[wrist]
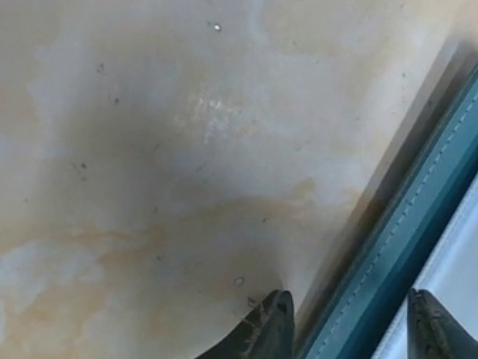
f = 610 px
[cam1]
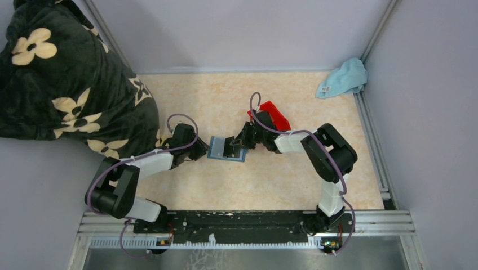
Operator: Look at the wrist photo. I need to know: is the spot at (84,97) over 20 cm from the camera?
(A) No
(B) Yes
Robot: A
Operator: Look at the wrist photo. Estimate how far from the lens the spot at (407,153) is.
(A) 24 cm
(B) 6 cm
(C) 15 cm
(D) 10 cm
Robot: C
